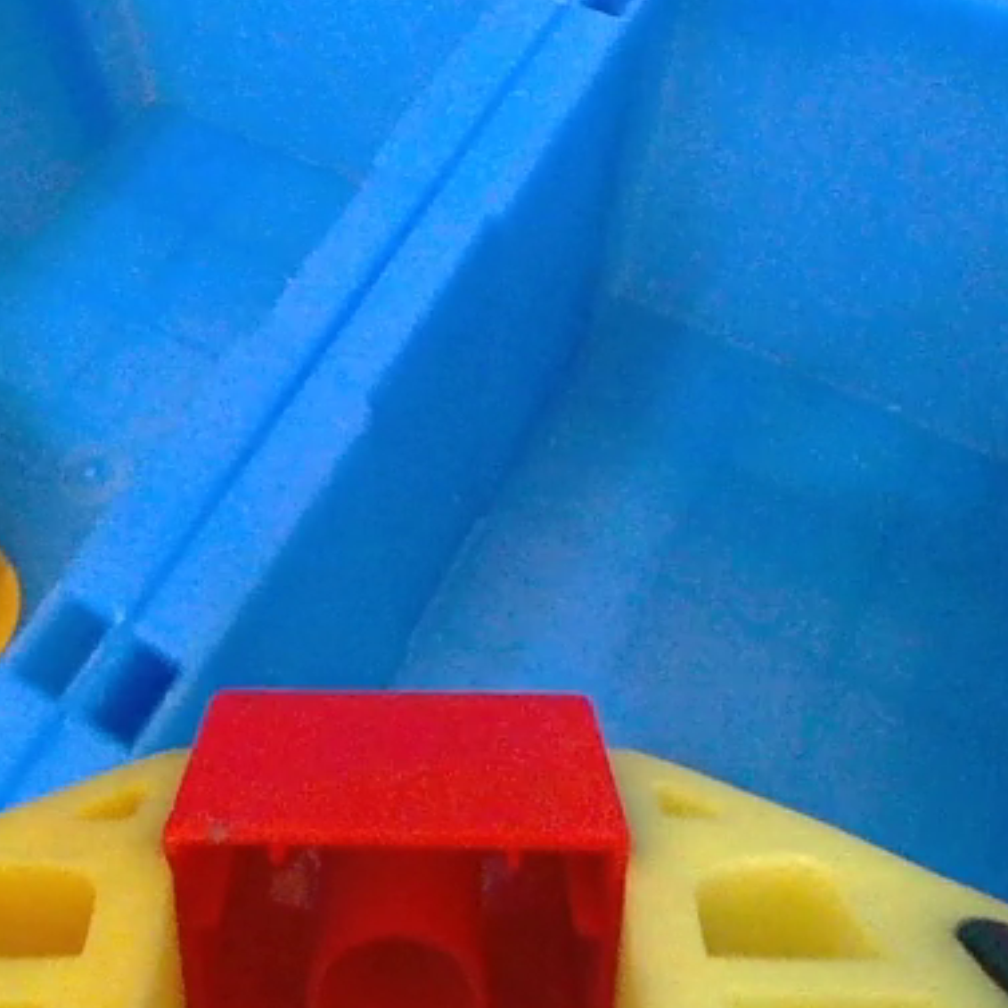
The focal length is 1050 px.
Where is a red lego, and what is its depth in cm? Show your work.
Position in the image: (399, 864)
Edge pixels: (175, 875), (624, 875)
Apparent span = 624 - 175 = 449 px
Physical span ≈ 3.0 cm
Depth = focal length * physical span / apparent span = 1050 * 3.0 / 449 = 7.0 cm
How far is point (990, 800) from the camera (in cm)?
21.2
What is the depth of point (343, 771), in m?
0.08
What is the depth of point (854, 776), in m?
0.22
